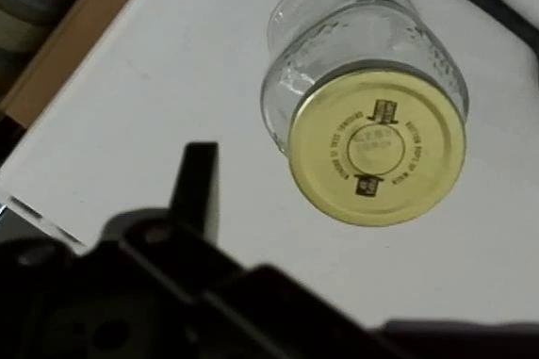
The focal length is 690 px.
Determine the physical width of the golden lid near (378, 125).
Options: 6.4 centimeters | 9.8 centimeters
6.4 centimeters
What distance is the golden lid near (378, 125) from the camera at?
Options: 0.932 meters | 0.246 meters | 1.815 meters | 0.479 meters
0.246 meters
